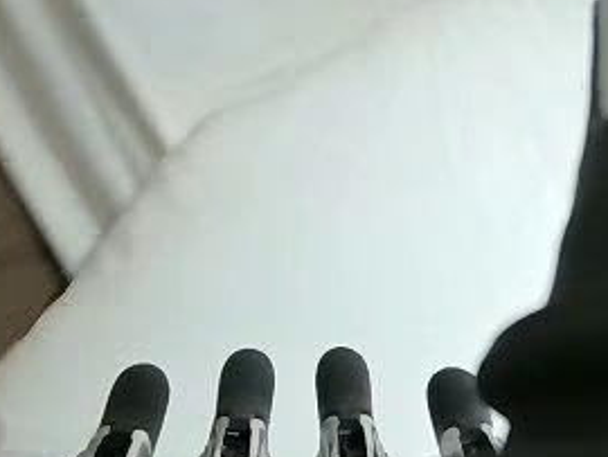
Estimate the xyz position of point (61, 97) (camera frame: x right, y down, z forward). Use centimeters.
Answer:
(-18.6, -10.1, 52.8)

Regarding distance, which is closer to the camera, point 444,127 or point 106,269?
point 106,269

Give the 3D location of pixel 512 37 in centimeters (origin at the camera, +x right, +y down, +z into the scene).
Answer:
(21.3, -19.6, 71.1)

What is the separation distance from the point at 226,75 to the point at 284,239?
0.199m

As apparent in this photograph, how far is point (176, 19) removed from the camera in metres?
0.568

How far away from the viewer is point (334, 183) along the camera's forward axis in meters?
0.455

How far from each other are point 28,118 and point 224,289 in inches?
10.47

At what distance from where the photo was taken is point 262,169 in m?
0.446

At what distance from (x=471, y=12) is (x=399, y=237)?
378 millimetres

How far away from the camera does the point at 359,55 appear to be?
574 millimetres

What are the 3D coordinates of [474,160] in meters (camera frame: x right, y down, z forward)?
(0.129, -0.051, 0.526)

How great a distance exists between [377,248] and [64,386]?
0.196 metres

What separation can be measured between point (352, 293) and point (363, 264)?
23 millimetres

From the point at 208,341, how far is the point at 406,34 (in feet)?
1.233

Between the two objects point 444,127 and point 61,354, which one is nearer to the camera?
point 61,354

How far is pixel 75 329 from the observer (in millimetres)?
367

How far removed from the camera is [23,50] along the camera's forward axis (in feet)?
1.796

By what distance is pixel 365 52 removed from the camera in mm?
579

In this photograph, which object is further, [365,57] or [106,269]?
[365,57]

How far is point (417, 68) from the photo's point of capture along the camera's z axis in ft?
1.920

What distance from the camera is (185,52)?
0.545 meters
